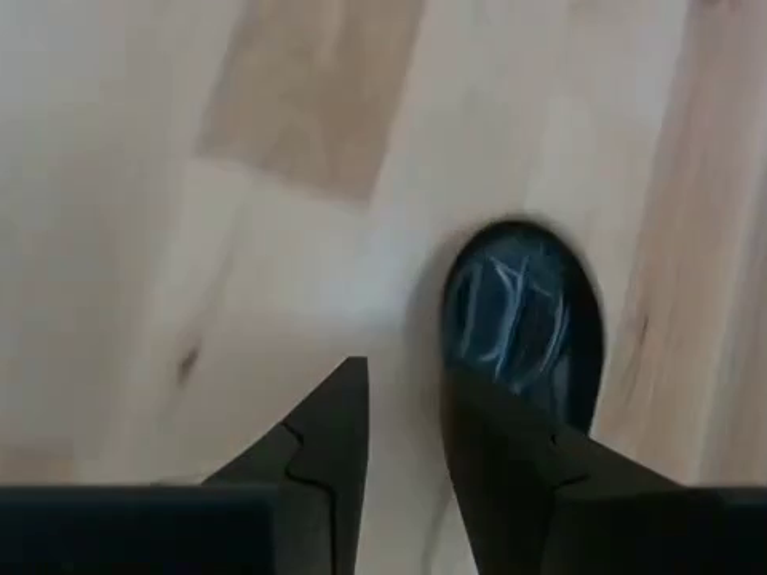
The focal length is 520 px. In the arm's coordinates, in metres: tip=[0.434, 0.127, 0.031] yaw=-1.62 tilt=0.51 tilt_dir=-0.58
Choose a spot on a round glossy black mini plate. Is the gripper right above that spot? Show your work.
Round glossy black mini plate: pixel (523, 321)
Spot straight below the gripper: (361, 368)
Offset right in the picture ≈ 0.040 m
Offset up in the picture ≈ 0.012 m
Picture right, in the arm's axes = (cos(yaw), sin(yaw)) = (cos(-1.62), sin(-1.62)) = (-0.049, -0.999)
Picture up, in the arm's axes = (-sin(yaw), cos(yaw)) = (0.999, -0.049)
Move = offset right × picture right + offset up × picture up = 0.040 × (-0.049, -0.999) + 0.012 × (0.999, -0.049) = (0.010, -0.041) m
Goal = tip + move = (0.434, 0.127) + (0.010, -0.041) = (0.444, 0.086) m
Length of the move = √(0.010² + (-0.041)²) = 0.042 m
Lined up (within 0.02 m)? 0.042 ≥ 0.02, so no
